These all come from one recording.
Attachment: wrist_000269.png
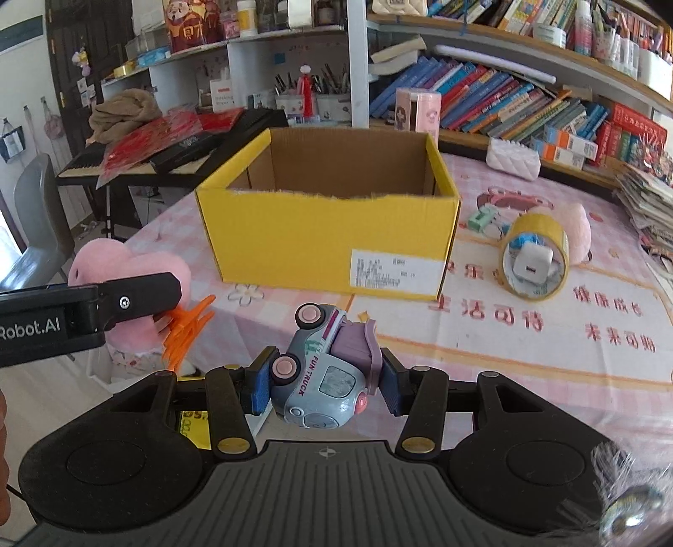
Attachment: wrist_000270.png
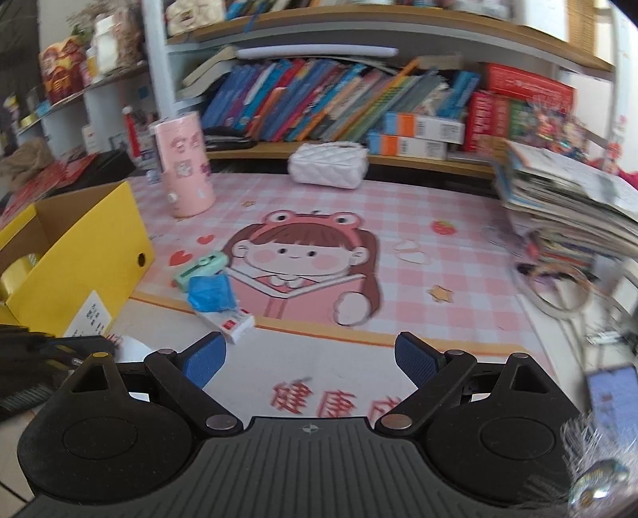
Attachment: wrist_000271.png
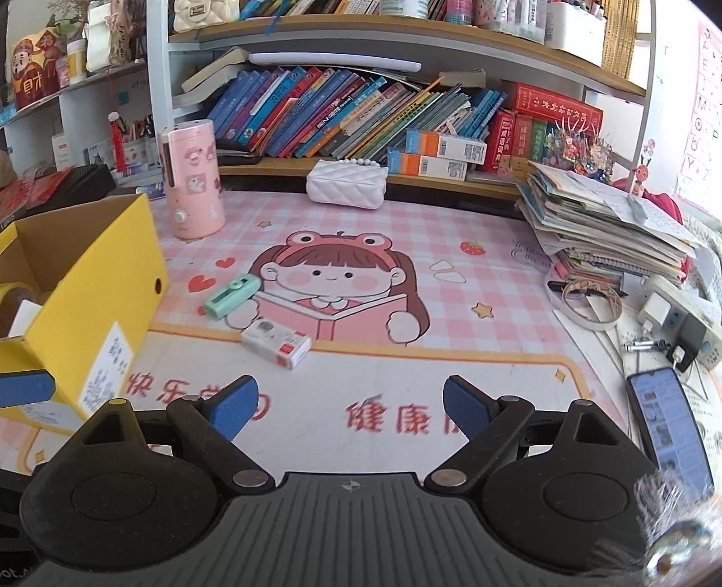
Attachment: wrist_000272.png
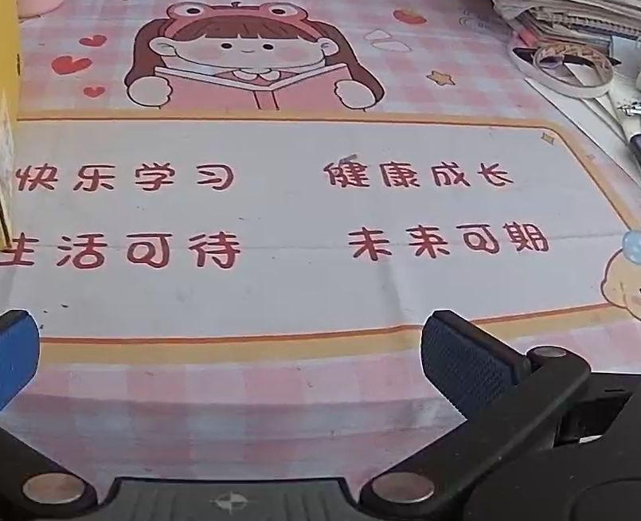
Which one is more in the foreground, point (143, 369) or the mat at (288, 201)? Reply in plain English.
Point (143, 369) is closer to the camera.
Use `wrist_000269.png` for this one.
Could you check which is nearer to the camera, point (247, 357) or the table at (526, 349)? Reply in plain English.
It's the table at (526, 349).
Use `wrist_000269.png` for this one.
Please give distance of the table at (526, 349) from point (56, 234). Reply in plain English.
Approximately 158.9 cm.
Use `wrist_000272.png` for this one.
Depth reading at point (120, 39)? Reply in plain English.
47.8 cm.
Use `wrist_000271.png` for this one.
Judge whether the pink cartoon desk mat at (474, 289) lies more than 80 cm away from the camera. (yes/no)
no
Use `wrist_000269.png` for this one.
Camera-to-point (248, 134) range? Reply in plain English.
It's 70.2 cm away.
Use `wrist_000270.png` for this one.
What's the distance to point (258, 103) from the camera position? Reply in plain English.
58.2 cm or so.
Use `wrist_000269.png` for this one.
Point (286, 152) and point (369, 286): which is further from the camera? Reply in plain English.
The more distant is point (286, 152).
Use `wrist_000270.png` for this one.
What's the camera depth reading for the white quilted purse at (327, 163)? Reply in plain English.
The white quilted purse at (327, 163) sits about 46.9 cm away.
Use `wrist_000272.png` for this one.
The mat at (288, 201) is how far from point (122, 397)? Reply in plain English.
Around 16.3 cm, point to point.
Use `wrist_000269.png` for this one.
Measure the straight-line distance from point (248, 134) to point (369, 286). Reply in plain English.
58.1 cm
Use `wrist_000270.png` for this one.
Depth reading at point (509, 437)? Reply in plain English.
About 4.4 cm from the camera.
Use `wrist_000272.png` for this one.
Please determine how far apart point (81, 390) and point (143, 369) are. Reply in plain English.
roughly 3.1 cm
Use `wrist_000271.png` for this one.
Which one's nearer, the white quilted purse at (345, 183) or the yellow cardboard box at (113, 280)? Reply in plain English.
It's the yellow cardboard box.
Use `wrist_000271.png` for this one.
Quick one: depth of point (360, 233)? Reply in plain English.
Its depth is about 47.5 cm.
